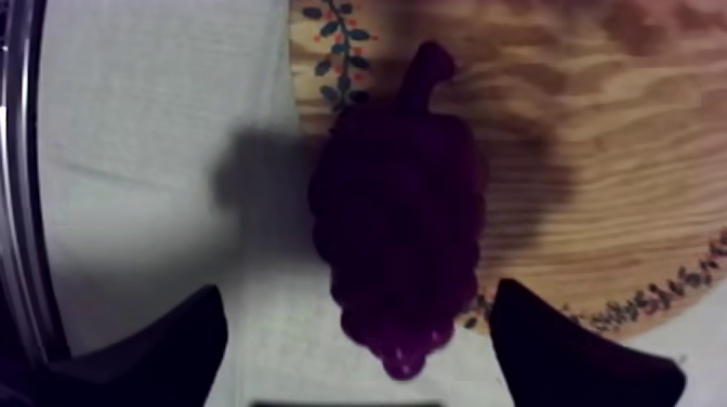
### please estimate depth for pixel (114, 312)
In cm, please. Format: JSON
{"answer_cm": 21.1}

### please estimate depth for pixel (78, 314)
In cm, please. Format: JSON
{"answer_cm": 21.3}

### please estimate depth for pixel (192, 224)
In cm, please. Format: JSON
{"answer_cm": 18.9}

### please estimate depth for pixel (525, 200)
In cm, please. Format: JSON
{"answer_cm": 18.3}

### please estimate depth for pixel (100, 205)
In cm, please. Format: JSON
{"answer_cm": 18.6}

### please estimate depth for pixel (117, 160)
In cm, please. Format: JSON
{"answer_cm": 17.8}

